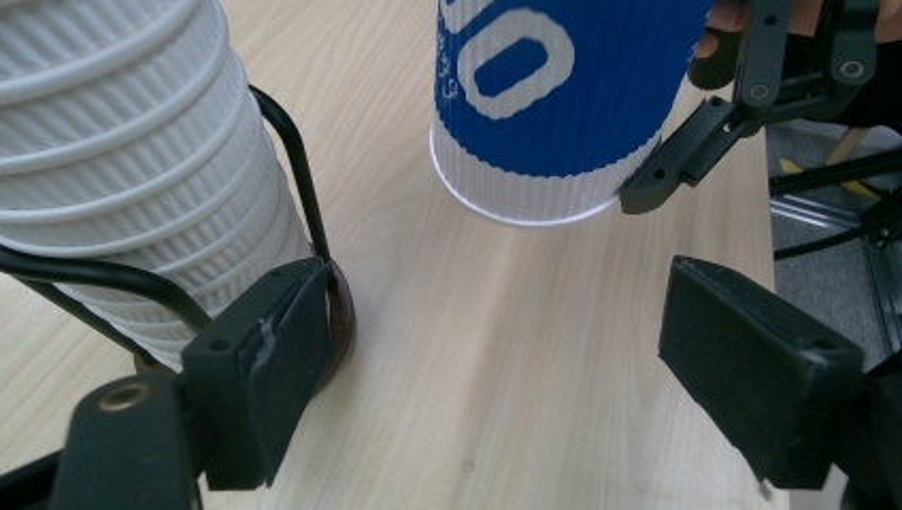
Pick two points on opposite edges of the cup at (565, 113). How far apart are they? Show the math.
Real span ≈ 6.1 cm
Opposite edges: (437, 113), (666, 113)
Span in the image = 666 - 437 = 229 px
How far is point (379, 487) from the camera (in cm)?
21.0
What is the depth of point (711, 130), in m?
0.135
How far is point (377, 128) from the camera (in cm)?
34.3
